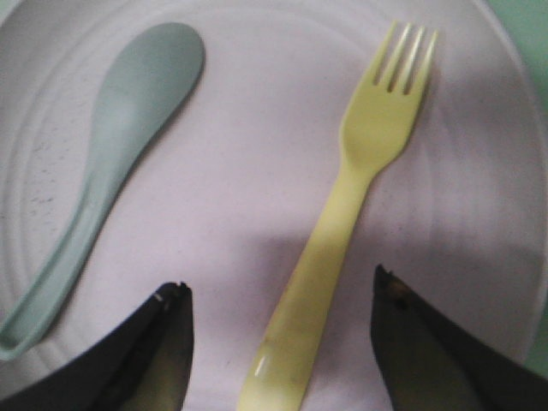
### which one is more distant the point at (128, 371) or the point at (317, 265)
the point at (317, 265)

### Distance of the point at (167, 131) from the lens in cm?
18.3 cm

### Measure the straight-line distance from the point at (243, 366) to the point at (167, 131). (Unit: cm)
10.3 cm

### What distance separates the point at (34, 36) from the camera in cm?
17.9 cm

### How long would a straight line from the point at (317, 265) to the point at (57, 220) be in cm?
11.5 cm

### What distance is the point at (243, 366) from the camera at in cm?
17.2 cm

